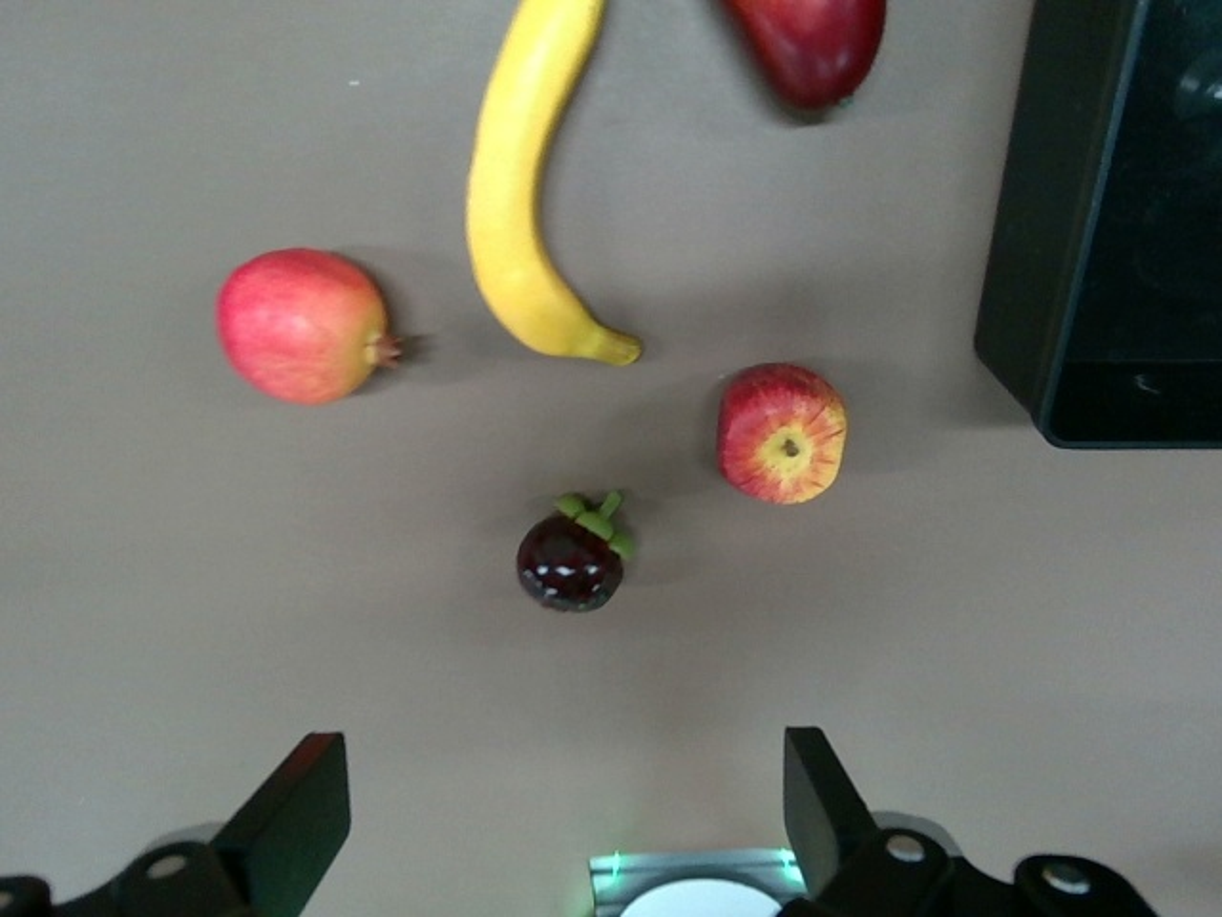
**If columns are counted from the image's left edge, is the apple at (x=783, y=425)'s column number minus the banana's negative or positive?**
Positive.

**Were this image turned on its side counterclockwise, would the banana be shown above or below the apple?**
Below.

